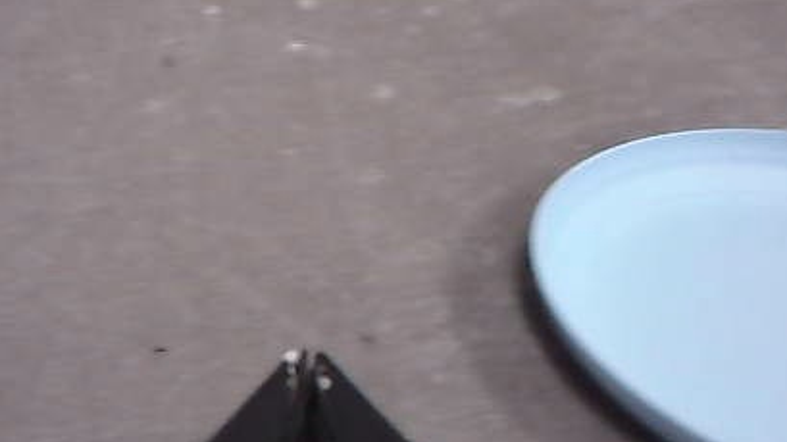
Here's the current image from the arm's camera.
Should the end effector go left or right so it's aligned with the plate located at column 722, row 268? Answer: Right.
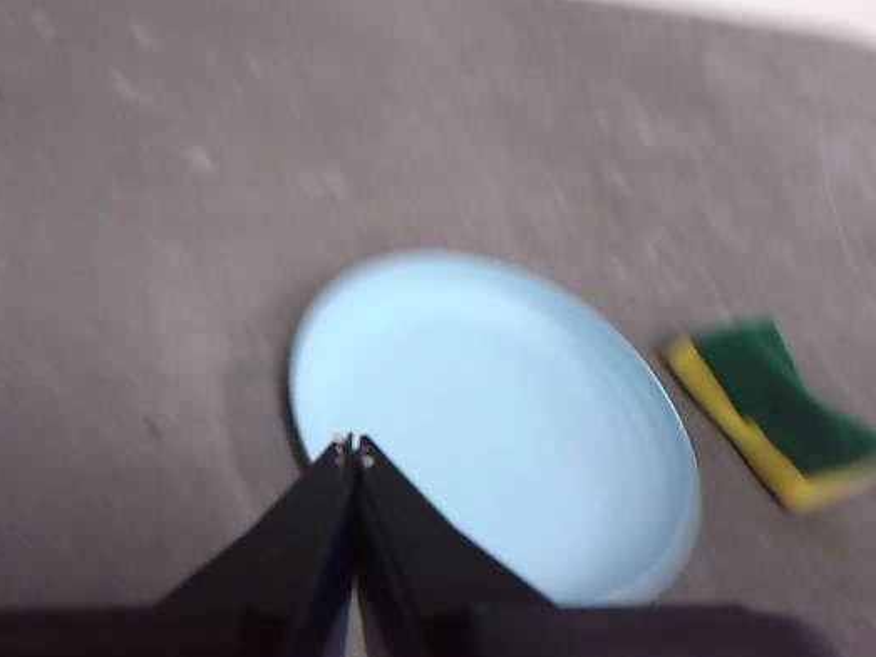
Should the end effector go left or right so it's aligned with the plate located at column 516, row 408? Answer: Right.
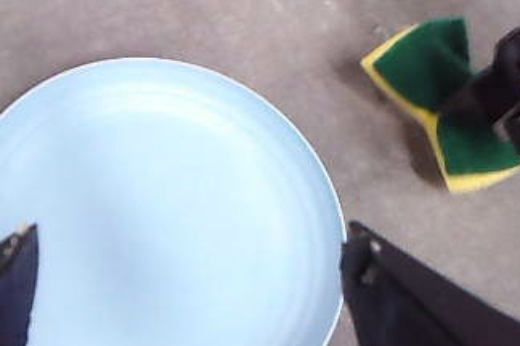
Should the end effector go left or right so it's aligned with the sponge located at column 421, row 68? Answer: Right.
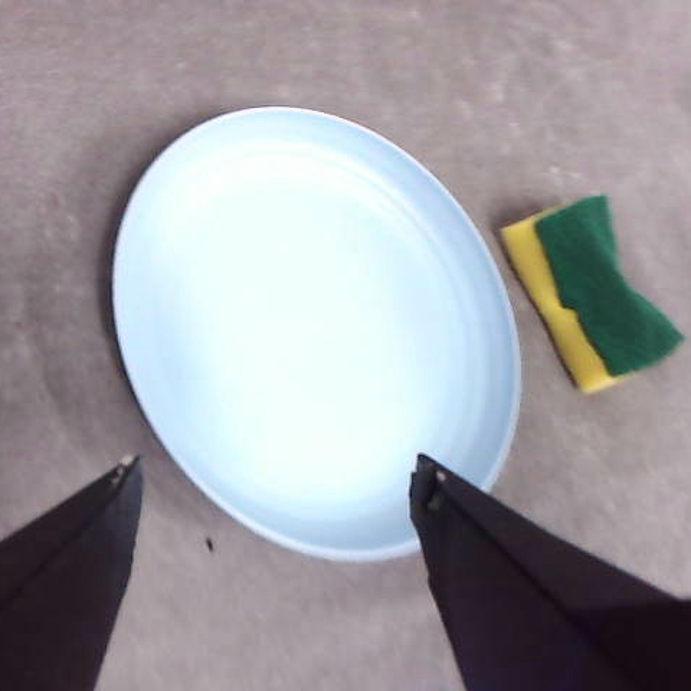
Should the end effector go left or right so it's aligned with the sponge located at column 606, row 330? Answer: Right.
